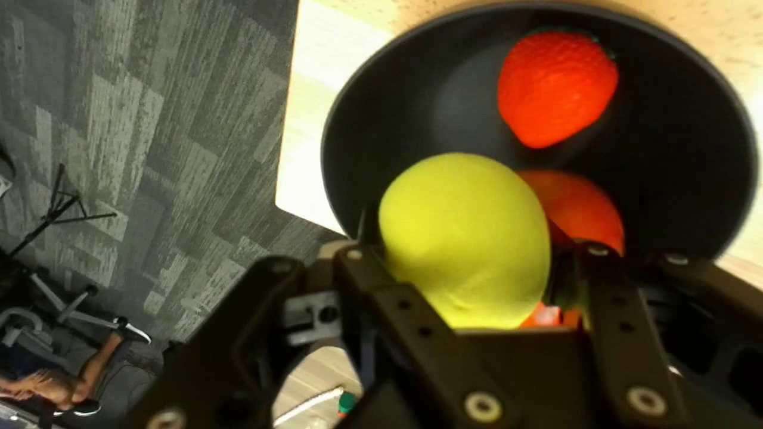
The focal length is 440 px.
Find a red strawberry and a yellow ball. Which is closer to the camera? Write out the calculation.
Red strawberry: at (557, 81), depth ~ 16.8 cm
Yellow ball: at (462, 219), depth ~ 13.7 cm
Comparison: 13.7 < 16.8
Closer to the camera: yellow ball
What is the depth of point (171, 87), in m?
1.465
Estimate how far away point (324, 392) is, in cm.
105.9
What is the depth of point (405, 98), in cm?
21.5
